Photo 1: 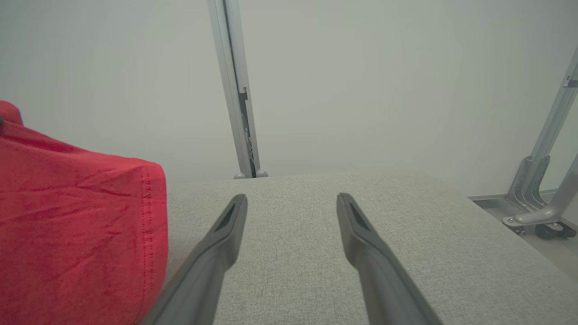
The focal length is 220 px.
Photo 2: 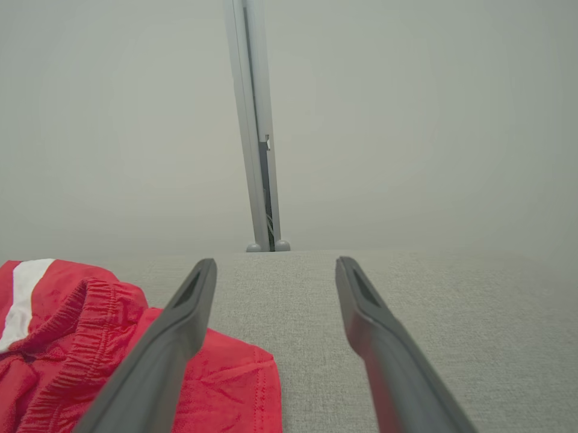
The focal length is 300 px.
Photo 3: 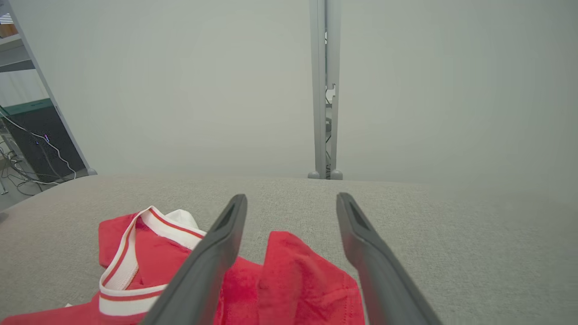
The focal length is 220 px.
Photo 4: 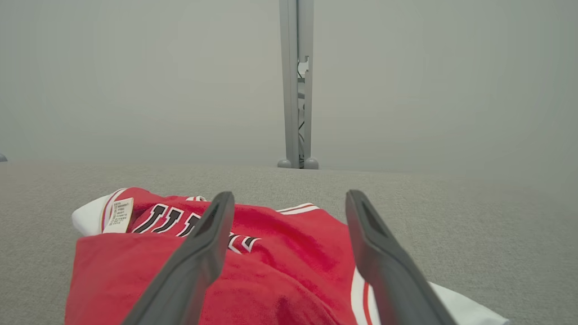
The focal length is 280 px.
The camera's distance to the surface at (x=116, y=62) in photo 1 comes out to 58.2 cm.
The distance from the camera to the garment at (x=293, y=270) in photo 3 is 15.6 cm.
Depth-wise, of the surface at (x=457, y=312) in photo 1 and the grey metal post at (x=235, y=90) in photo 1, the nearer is the surface at (x=457, y=312) in photo 1.
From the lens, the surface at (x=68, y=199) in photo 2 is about 72.8 cm away.
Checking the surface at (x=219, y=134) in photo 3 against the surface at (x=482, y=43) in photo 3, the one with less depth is the surface at (x=482, y=43) in photo 3.
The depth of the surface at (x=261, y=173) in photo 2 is 71.7 cm.
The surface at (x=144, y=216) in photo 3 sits 26.5 cm from the camera.
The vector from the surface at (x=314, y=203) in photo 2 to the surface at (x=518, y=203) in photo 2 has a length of 47.6 cm.
